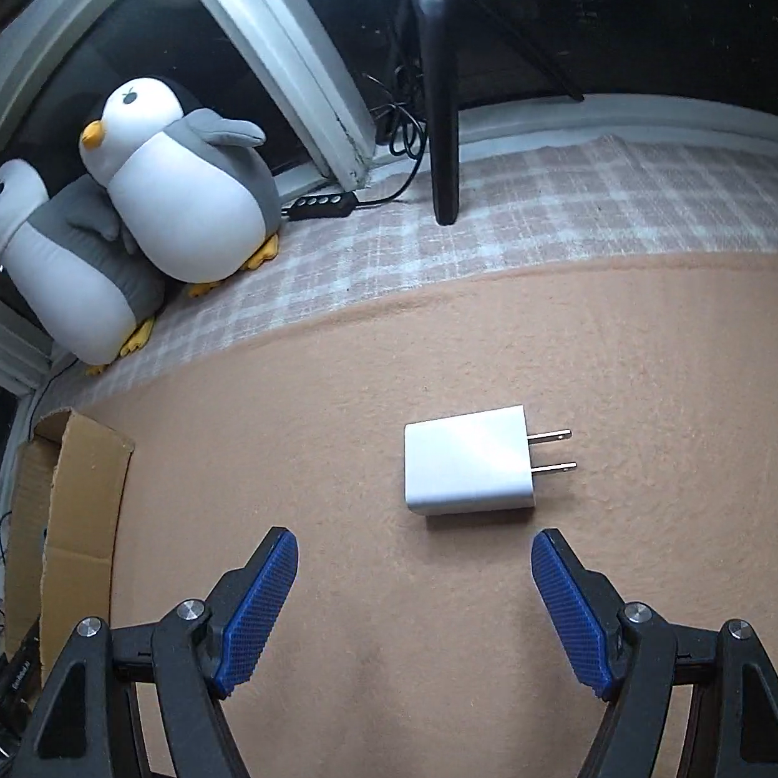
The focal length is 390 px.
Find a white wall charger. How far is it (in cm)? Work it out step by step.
Position in the image: (466, 460)
Edges: (483, 411), (493, 511)
Size in the image = √((493 - 483)² + (511 - 411)²) = 100 px
True size ≈ 3.7 cm
Distance from the camera = focal length · true size / size in the image = 390 · 3.7 / 100 = 14.4 cm
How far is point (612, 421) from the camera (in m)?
0.145
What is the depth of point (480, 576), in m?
0.141
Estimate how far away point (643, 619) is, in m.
0.066
